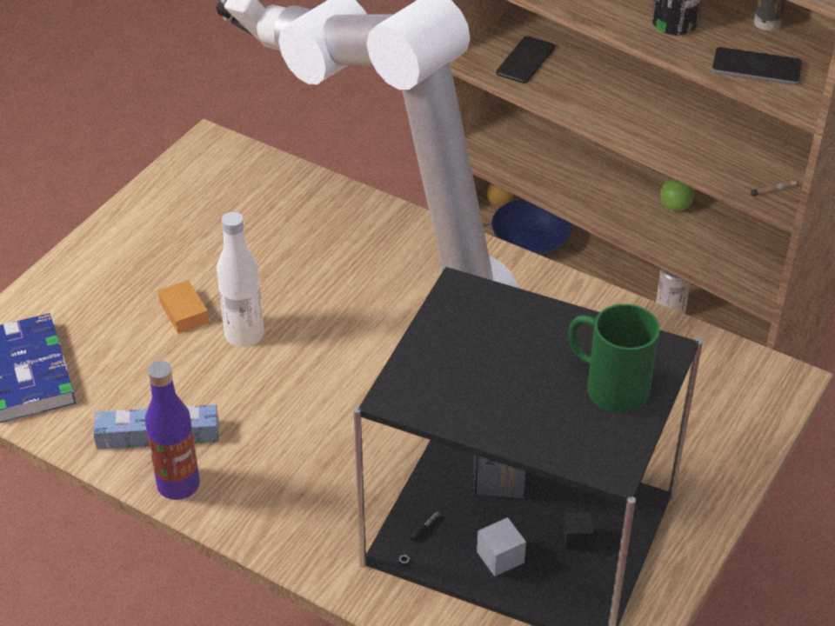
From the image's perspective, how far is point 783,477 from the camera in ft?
11.18

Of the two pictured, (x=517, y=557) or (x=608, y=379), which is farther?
(x=517, y=557)

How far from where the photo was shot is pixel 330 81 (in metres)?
4.42

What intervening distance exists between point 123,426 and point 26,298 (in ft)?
1.17

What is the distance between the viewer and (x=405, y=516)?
84.20 inches

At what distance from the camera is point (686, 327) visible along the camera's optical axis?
241.3 cm

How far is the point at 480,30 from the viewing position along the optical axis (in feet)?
10.99

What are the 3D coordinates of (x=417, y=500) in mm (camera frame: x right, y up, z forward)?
(1, -257, 2159)

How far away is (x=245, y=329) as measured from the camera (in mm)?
2357

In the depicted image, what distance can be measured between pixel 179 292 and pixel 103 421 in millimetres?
282

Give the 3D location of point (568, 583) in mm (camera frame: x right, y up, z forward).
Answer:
(197, -354, 2061)

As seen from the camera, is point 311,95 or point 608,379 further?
point 311,95

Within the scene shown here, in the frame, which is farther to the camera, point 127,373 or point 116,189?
point 116,189

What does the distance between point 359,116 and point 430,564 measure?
94.37 inches

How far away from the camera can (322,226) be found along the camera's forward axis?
2576mm

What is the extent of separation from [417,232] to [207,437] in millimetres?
540

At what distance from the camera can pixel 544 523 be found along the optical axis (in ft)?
6.99
